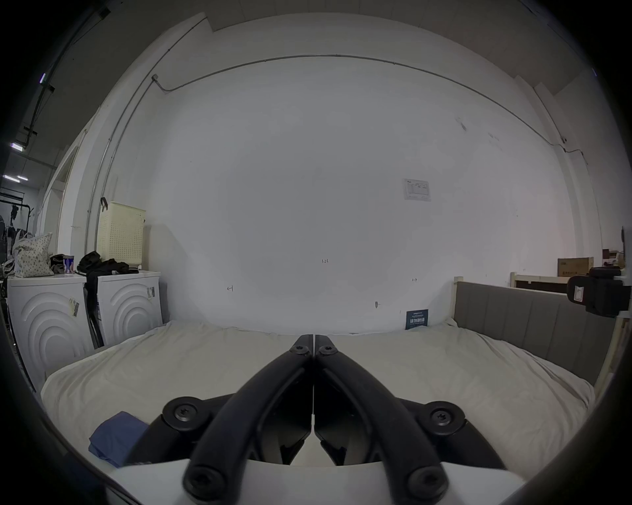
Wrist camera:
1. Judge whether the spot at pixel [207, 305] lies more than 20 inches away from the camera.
yes
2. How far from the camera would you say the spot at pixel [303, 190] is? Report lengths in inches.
47.2 inches
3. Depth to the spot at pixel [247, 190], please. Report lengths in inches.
47.5 inches
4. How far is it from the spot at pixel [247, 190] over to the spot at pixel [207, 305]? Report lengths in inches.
34.5 inches
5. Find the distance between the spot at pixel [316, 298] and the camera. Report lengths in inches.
46.0 inches
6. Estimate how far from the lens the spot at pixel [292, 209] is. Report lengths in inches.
47.0 inches
